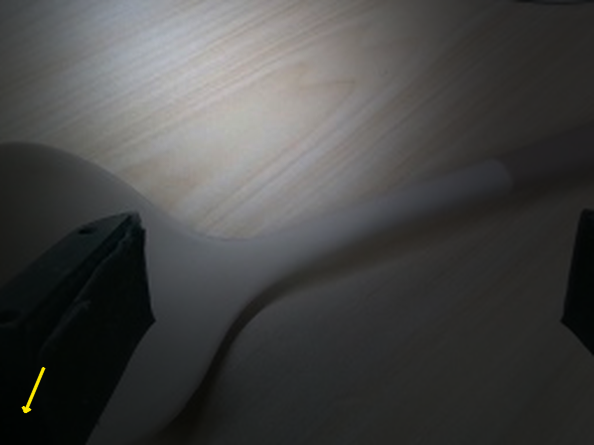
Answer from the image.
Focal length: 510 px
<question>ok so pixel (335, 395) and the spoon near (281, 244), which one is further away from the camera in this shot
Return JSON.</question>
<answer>{"answer": "spoon near (281, 244)"}</answer>
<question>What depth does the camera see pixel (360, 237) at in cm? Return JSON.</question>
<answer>{"answer_cm": 18.1}</answer>
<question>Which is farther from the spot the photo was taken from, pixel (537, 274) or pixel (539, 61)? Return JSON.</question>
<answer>{"answer": "pixel (539, 61)"}</answer>
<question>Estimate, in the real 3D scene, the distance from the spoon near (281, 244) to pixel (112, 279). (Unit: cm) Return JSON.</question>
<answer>{"answer_cm": 9.9}</answer>
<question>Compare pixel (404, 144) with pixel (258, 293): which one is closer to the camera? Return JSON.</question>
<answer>{"answer": "pixel (258, 293)"}</answer>
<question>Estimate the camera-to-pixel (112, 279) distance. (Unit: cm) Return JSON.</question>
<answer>{"answer_cm": 8.3}</answer>
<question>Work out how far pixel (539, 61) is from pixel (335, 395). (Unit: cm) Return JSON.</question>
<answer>{"answer_cm": 17.4}</answer>
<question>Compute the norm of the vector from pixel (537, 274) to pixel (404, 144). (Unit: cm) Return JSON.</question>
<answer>{"answer_cm": 6.9}</answer>
